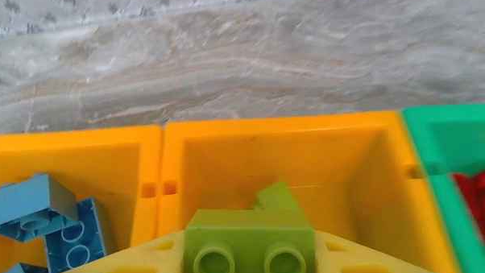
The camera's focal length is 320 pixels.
Question: Which piece, right or left, would the small green brick at (250, 265) land in if the picture were sliced top to bottom at a point between the blue brick at (31, 208) and the small green brick at (250, 265)?
1. left 2. right
Answer: 2

Question: With the camera looking straight north, which compass direction, west or east, leads from the blue brick at (31, 208) toward the small green brick at (250, 265)?
1. east 2. west
Answer: 1

Question: Applying a synthetic depth-of-field filter focused right near the lens, which would lose more detail, the blue brick at (31, 208) or the small green brick at (250, 265)?
1. the blue brick 2. the small green brick
Answer: 1

